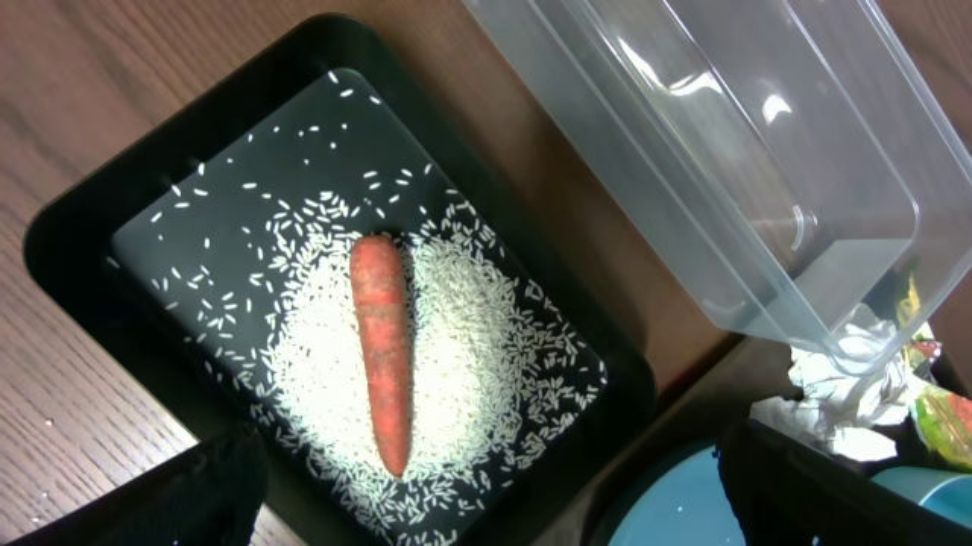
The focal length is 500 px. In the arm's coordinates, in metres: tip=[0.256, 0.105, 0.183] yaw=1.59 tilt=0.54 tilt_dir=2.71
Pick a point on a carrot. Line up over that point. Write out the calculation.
Carrot: pixel (375, 263)
Spot straight below the gripper: (406, 344)
Error right in the image: about -0.016 m
Error up in the image: about 0.043 m
Image right, in the arm's axes = (cos(yaw), sin(yaw)) = (cos(1.59), sin(1.59)) = (-0.019, 1.000)
Image up, in the arm's axes = (-sin(yaw), cos(yaw)) = (-1.000, -0.019)
Move = error right * image right + error up * image up = -0.016 * (-0.019, 1.000) + 0.043 * (-1.000, -0.019) = (-0.043, -0.017) m
Goal = tip + move = (0.256, 0.105) + (-0.043, -0.017) = (0.213, 0.088) m
Distance to move = sqrt((-0.043)^2 + (-0.017)^2) = 0.046 m
Already lined up (within 0.02 m)? 0.046 >= 0.02, so no
